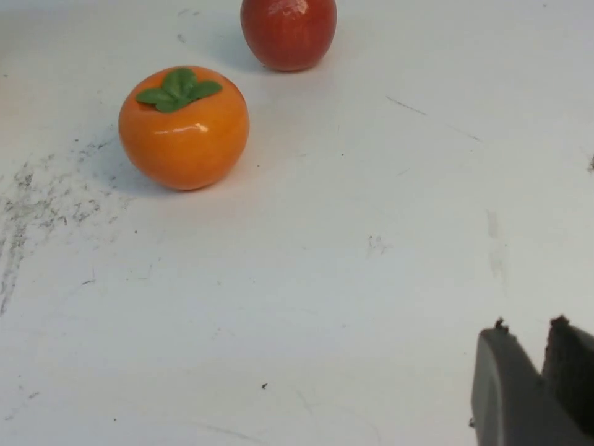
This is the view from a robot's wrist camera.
Prompt: Depth of the point at (503, 271) from the viewer, in m?
Response: 0.292 meters

Prompt: In this picture, how far from the camera is the point at (29, 248), in m?
Response: 0.349 meters

Prompt: Which of the point at (70, 104) and the point at (78, 49) is the camera farther from?
Response: the point at (78, 49)

Prompt: What distance is there between the point at (70, 104) and the point at (503, 271), in m?
Response: 0.380 meters

Prompt: How far away does the point at (424, 18) sit from the point where this was shot, in m?
Response: 0.534 meters

Prompt: What depth would a depth sensor at the camera report for the point at (419, 250), in m?
Response: 0.310 meters

Prompt: camera to the point at (563, 236) distance pls
(in m)
Response: 0.305 meters

